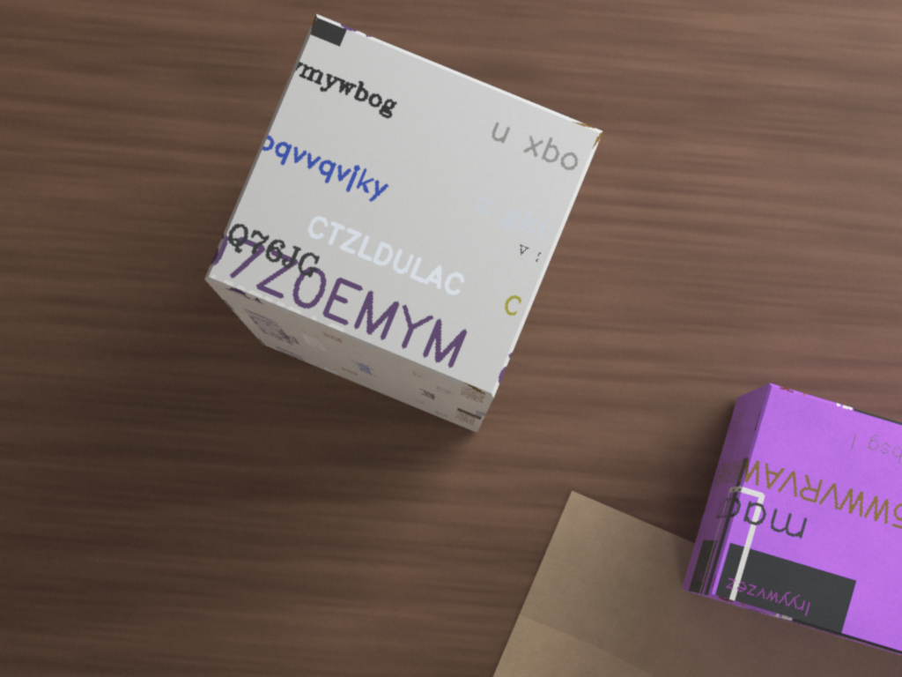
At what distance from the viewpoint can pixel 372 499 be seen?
0.796 metres

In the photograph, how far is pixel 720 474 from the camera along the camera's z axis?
30.64 inches

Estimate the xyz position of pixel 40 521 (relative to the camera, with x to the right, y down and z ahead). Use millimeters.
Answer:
(-129, 57, 794)

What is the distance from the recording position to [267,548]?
0.794 m

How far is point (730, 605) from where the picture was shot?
31.23 inches

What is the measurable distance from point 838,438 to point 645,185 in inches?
4.86

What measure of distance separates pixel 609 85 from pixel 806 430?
146 millimetres

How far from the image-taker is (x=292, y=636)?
792 mm

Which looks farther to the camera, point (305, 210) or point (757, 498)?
point (757, 498)

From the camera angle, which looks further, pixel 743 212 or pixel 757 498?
pixel 743 212

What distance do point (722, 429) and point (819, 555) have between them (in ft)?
0.292

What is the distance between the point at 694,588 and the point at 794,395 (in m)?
0.073

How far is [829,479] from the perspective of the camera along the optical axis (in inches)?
28.32

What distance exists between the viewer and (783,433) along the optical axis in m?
0.720

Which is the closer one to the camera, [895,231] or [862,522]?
[862,522]

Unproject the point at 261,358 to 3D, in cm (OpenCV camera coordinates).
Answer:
(-6.0, 0.6, 79.9)

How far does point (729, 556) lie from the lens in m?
0.717
